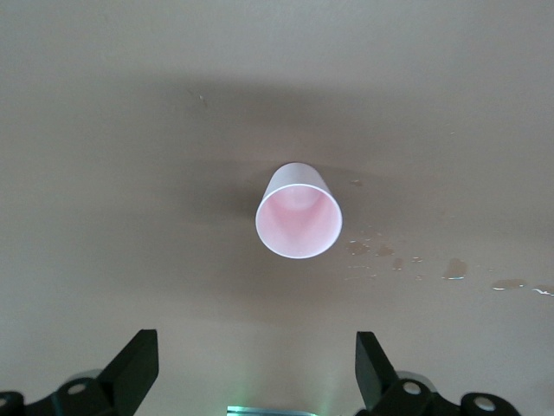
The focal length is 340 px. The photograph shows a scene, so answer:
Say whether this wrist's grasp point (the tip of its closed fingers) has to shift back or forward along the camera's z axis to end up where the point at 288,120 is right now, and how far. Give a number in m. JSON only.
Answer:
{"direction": "forward", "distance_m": 0.169}

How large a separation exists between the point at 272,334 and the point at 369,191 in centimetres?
24.8

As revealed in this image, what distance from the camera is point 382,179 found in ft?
1.196

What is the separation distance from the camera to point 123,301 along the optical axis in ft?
1.456

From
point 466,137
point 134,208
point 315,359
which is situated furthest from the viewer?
point 315,359

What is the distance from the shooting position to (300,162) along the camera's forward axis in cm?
35.5

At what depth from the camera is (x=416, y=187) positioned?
36.9 cm

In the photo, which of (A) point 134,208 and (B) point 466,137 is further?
(A) point 134,208

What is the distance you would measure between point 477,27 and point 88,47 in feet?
1.143

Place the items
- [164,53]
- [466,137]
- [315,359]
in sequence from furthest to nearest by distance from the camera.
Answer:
[315,359] > [466,137] > [164,53]

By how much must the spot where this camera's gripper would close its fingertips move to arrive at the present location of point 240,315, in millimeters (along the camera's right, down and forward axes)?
(-43, 78, 293)

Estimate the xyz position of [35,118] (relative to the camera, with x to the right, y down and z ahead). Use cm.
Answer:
(-24.3, -9.3, 33.0)

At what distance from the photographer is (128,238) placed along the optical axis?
397 mm

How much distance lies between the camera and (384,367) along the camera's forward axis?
0.117 m

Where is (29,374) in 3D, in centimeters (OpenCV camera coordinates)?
(-38.6, 25.1, 51.4)

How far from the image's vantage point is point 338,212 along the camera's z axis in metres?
0.302

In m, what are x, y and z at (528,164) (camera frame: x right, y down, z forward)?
(0.267, -0.051, 0.357)

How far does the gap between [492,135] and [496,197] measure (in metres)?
0.075

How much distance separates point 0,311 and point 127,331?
16.8 cm

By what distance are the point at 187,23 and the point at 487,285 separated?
0.463 meters

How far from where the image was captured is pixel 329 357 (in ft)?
1.639

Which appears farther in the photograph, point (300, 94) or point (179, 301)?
point (179, 301)

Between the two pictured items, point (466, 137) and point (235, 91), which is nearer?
point (235, 91)

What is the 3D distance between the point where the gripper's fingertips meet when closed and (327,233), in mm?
168

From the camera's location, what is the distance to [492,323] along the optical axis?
1.539 ft

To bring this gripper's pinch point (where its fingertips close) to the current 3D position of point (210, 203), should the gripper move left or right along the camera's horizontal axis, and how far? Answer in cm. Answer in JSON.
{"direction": "left", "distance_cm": 6.7}

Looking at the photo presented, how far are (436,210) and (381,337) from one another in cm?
20.9
